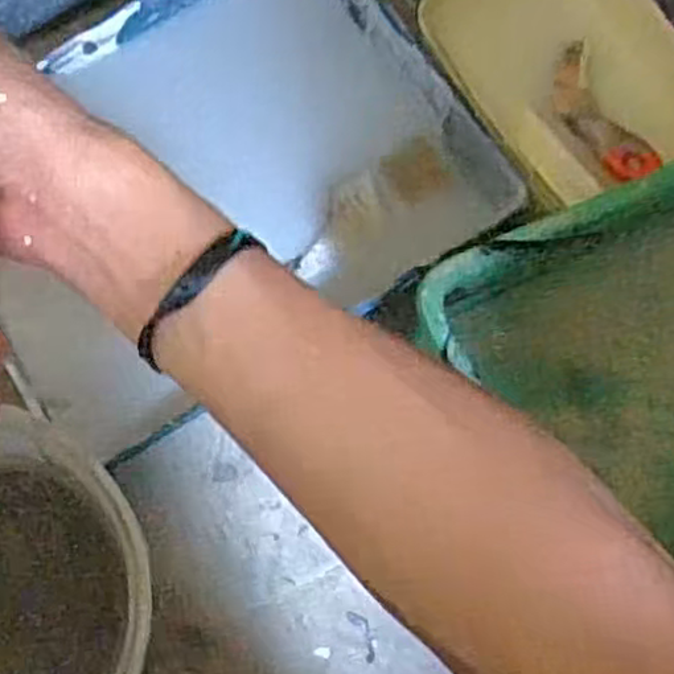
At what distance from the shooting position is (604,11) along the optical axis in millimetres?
667

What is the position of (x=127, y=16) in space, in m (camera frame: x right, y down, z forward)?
(-0.156, -0.233, 0.634)

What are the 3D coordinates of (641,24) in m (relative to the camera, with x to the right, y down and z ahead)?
(0.198, -0.210, 0.658)

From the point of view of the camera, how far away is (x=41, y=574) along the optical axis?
0.55 meters

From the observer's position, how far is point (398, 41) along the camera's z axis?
0.65 meters

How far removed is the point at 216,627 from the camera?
1.997 feet

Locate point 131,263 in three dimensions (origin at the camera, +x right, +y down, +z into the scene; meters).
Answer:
(-0.079, -0.027, 0.322)

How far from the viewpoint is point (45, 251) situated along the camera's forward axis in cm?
33.1

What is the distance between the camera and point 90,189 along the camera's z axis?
12.41 inches

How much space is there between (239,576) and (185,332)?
0.35 m

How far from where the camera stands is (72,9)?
2.231 ft

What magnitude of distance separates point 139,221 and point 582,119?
42.5 cm

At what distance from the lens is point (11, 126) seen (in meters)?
0.31

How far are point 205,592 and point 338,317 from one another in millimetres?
372

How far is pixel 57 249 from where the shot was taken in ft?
1.08
